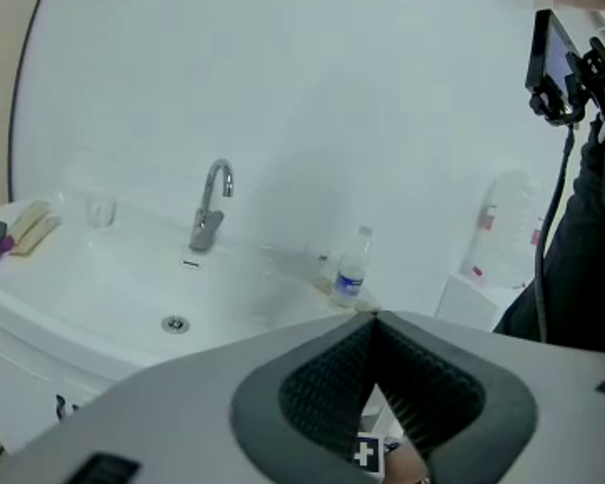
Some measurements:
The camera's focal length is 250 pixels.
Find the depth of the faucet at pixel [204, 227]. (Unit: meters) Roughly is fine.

Depth: 0.69 m.

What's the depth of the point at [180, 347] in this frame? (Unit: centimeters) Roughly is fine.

I'd say 59 cm.

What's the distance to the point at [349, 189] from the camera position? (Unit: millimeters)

Roughly 804 mm.

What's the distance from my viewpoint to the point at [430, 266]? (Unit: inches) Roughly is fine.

I'd estimate 37 in.

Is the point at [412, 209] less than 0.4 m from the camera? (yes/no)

No

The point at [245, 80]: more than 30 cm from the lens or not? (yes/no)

Yes

